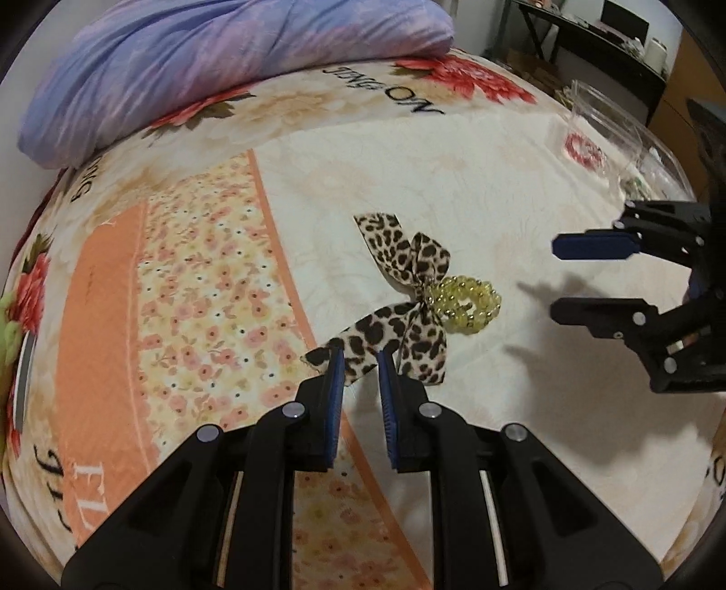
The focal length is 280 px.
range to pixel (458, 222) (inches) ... 7.4
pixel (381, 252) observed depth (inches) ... 6.7
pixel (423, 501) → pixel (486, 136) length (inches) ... 12.4
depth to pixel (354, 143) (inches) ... 8.5
